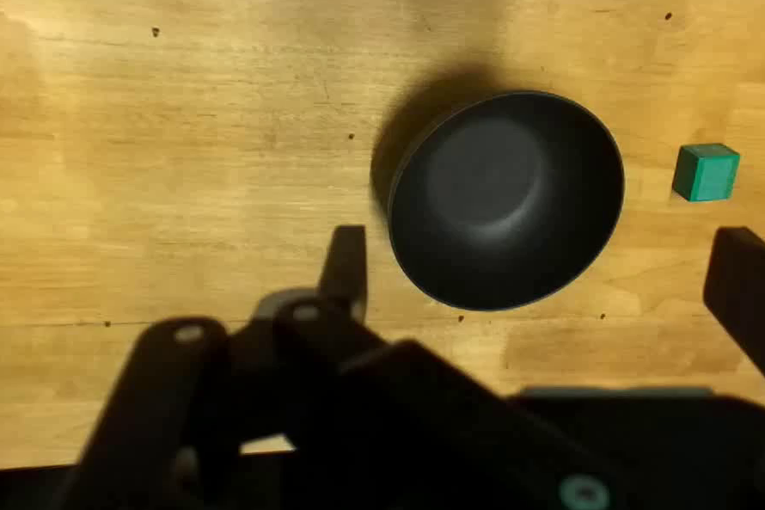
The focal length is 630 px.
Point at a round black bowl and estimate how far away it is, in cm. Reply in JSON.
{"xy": [507, 199], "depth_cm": 48.5}
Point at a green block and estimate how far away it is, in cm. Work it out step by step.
Position in the image: (706, 173)
Endpoints: (676, 167), (735, 178)
Apparent size = sqrt((735 - 676)^2 + (178 - 167)^2) = 60 px
True size ≈ 4.6 cm
Distance = focal length * true size / apparent size = 630 * 4.6 / 60 = 48.3 cm
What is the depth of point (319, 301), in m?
0.119
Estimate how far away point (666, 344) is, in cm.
57.6
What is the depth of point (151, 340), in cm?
10.5
